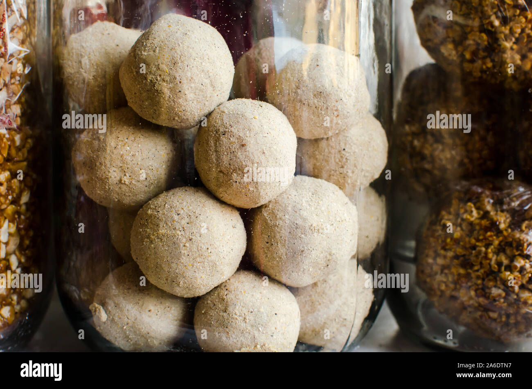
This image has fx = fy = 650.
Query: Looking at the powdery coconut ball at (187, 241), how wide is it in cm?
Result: 4.4
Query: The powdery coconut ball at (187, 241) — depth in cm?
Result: 24.8
